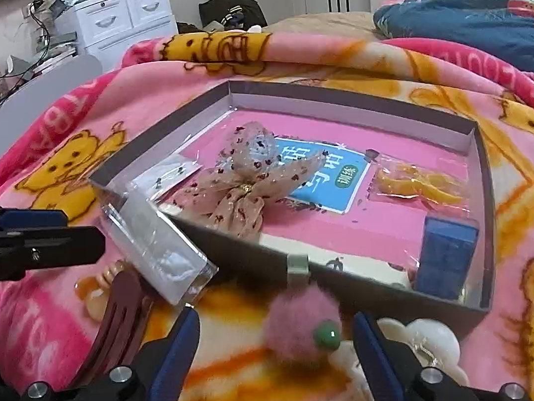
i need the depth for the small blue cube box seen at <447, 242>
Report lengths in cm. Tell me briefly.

14.0 centimetres or so.

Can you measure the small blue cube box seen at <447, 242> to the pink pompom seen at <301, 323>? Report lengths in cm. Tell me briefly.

Just about 8.5 centimetres.

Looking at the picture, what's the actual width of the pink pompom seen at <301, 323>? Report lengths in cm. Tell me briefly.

Just about 3.7 centimetres.

